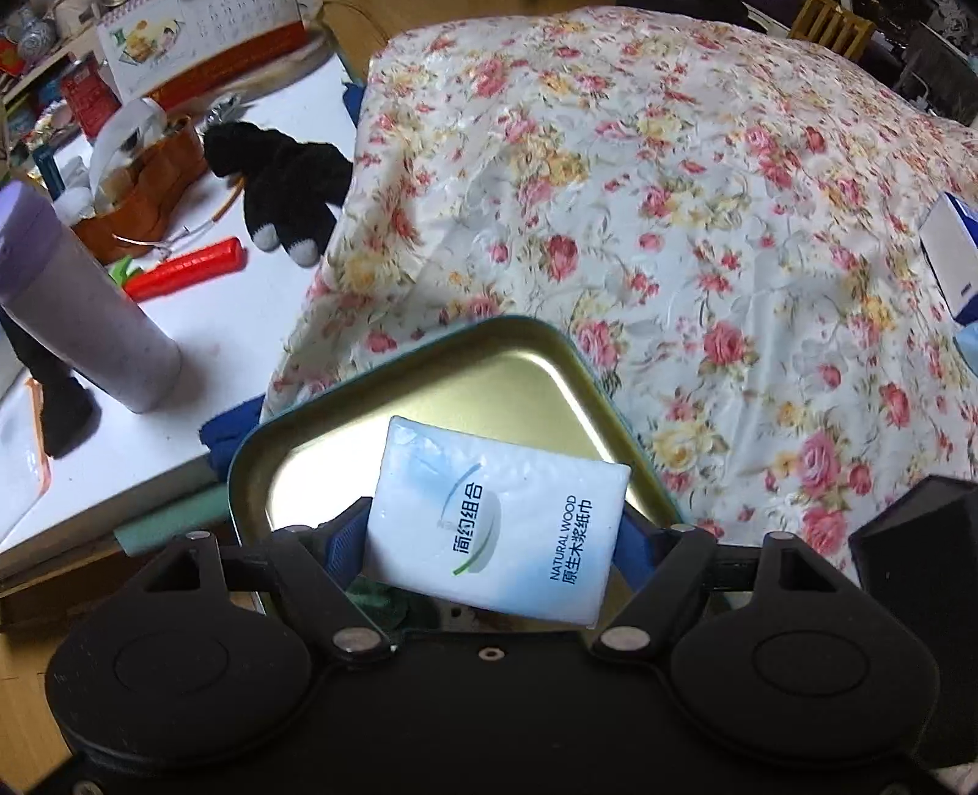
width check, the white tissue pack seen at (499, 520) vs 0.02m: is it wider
Yes.
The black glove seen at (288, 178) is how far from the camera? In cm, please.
About 30.7cm.
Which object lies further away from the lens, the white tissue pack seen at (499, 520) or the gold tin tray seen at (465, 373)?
The gold tin tray.
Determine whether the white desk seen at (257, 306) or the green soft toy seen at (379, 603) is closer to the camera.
The green soft toy.
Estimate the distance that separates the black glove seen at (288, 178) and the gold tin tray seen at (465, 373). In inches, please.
About 8.8in.
